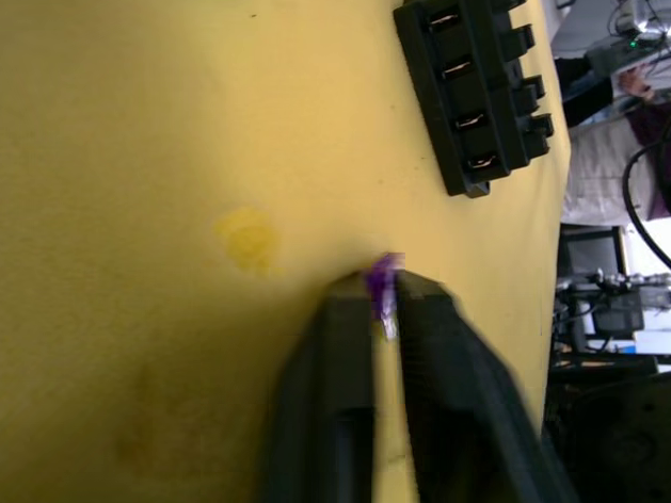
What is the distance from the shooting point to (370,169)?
115mm

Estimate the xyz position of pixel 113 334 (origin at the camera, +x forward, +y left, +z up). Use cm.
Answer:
(6.0, 3.2, -1.2)

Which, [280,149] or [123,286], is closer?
[123,286]

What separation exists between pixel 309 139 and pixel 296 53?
0.78 inches

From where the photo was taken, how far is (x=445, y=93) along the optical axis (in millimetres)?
145

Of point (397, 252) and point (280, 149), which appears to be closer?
point (280, 149)

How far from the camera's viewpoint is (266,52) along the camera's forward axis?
0.09 metres

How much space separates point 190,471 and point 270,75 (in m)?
0.08

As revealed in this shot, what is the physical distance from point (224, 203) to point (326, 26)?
0.195 ft

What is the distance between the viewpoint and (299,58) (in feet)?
0.31

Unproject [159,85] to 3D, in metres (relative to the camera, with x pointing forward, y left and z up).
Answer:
(0.069, 0.029, 0.027)

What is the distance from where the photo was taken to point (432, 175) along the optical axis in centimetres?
15.3

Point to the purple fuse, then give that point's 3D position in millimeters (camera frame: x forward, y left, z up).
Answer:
[382, 289], at (97, -11, -9)

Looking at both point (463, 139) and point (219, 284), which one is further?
point (463, 139)

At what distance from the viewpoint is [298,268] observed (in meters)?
0.09

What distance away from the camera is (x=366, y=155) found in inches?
4.49

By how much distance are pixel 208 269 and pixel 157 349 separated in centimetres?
1.5

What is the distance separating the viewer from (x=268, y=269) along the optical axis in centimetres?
8.2
